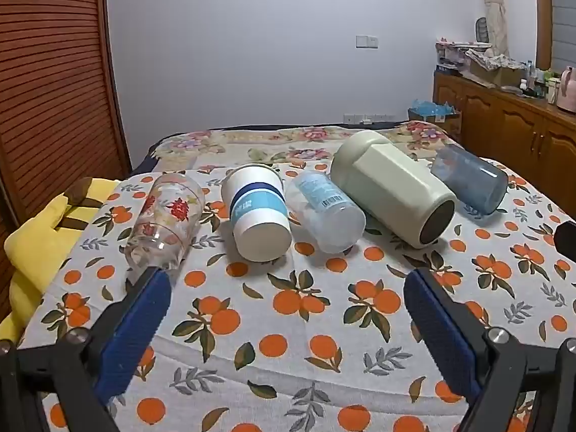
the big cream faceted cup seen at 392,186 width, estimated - 74 mm
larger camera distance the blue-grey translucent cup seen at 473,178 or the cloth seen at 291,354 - the blue-grey translucent cup
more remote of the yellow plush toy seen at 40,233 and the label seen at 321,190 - the yellow plush toy
